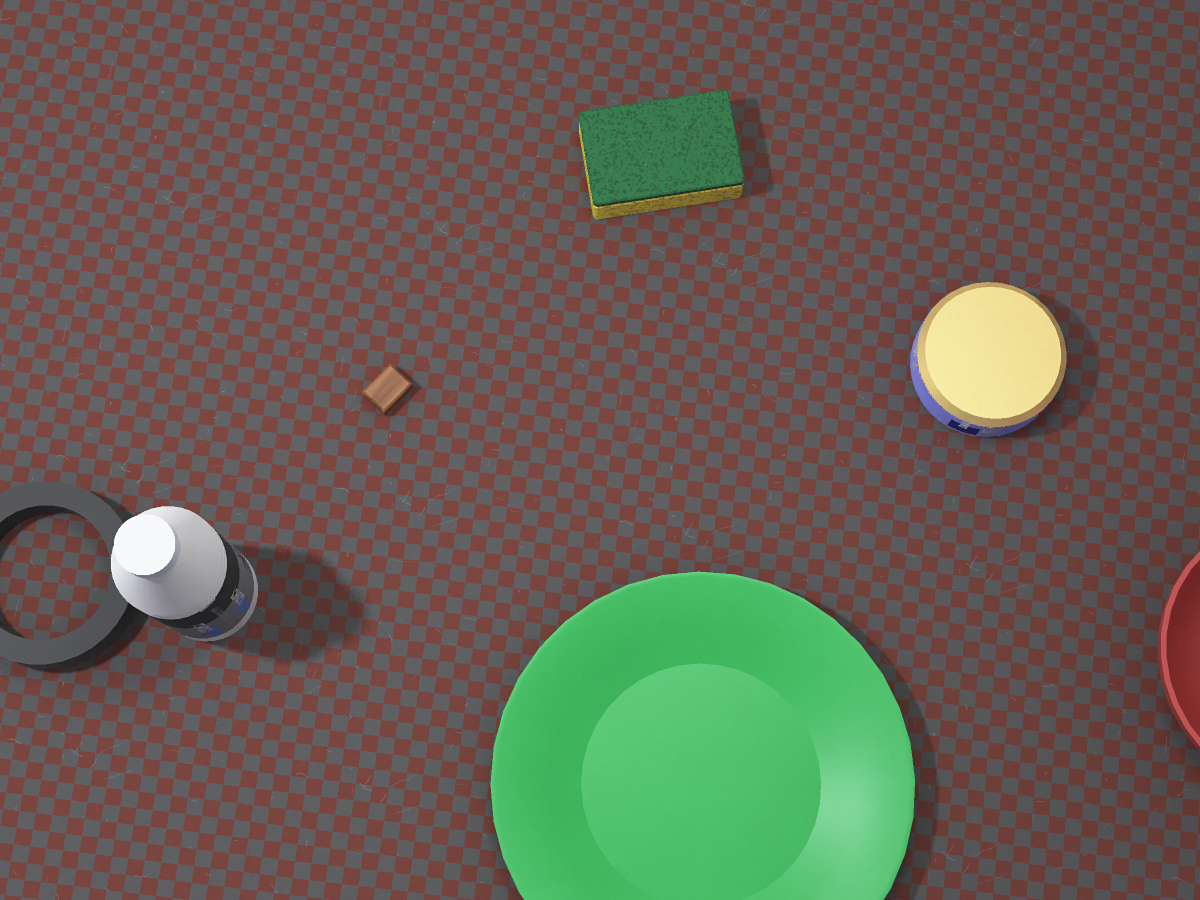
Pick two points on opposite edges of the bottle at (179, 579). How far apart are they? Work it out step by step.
Real size ≈ 5.5 cm
Endpoints: (157, 619), (211, 526)
Size in the image = √((211 − 157)² + (619 − 526)²) = 108 px
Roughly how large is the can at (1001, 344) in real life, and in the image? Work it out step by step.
Real size ≈ 8.8 cm
Endpoints: (932, 414), (1042, 304)
Size in the image = √((1042 − 932)² + (414 − 304)²) = 156 px
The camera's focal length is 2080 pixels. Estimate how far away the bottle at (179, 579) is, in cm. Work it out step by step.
Depth = focal length × real size / size in the image = 2080 × 5.5 / 108 = 105.9 cm
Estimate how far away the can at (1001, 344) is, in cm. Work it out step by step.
Depth = focal length × real size / size in the image = 2080 × 8.8 / 156 = 117.3 cm
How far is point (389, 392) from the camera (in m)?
1.197
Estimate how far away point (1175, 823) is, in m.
1.161
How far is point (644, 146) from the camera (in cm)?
120.7
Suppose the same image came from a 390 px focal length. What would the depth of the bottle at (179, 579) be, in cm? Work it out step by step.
Depth = focal length × real size / size in the image = 390 × 5.5 / 108 = 19.9 cm
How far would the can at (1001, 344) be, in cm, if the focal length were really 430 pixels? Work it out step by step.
Depth = focal length × real size / size in the image = 430 × 8.8 / 156 = 24.3 cm
